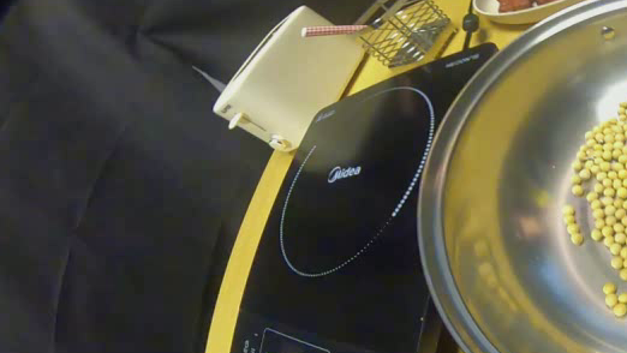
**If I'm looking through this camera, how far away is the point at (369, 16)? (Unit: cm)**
Roughly 47.2 centimeters

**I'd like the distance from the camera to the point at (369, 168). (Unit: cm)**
Roughly 31.9 centimeters

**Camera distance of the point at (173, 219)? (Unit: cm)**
Roughly 91.9 centimeters

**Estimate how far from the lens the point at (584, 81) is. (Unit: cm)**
Roughly 19.4 centimeters

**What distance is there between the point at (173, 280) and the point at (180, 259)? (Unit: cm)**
Roughly 5.7 centimeters

